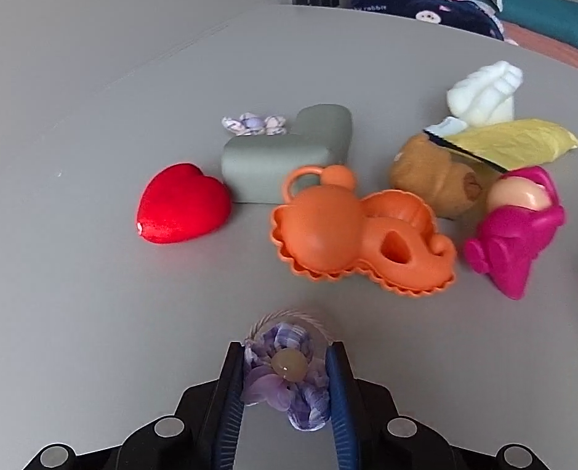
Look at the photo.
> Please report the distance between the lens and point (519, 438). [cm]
10.7 cm.
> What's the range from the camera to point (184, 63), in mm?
363 mm.
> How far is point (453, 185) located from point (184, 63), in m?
0.316 m.
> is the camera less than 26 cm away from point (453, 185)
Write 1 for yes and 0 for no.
1
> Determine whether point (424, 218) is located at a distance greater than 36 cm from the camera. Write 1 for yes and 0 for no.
0
